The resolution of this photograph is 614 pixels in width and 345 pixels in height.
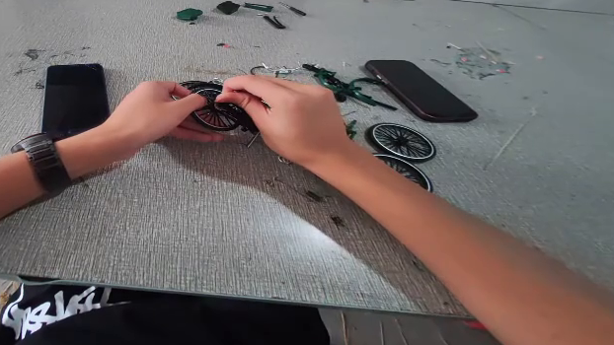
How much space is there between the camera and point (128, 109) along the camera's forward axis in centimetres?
22.7

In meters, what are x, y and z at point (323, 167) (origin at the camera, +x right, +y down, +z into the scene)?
(0.013, -0.006, 0.302)

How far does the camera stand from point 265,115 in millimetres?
291

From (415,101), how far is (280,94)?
29.5 cm

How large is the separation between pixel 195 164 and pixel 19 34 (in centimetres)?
39.3

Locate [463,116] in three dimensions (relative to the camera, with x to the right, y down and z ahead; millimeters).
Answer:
(185, -103, 522)

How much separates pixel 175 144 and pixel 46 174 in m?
0.142

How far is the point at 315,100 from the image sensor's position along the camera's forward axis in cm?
27.1

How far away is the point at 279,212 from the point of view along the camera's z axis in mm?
318

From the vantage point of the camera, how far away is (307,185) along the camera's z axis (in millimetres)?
351

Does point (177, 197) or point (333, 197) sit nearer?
point (177, 197)

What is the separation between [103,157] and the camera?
0.702ft

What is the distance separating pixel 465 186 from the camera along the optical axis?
43.9 centimetres

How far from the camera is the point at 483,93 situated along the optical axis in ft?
1.950

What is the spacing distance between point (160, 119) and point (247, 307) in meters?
0.351

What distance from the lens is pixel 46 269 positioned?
201mm

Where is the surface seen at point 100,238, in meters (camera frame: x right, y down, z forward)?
(-0.152, 0.078, 0.230)

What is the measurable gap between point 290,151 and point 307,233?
3.65 inches

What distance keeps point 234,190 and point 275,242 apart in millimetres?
61
